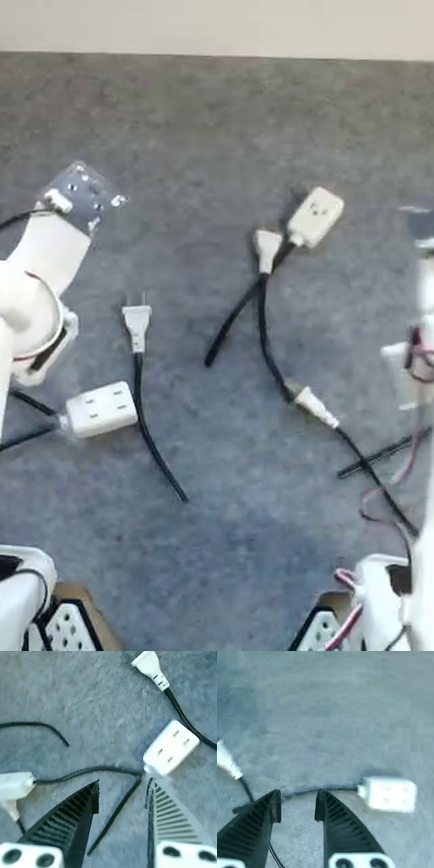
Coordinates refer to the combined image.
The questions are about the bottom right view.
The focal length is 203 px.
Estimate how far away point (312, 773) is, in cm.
22.0
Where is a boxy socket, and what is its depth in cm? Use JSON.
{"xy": [388, 795], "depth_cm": 21.2}
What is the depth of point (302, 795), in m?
0.220
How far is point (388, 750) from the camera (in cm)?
22.9
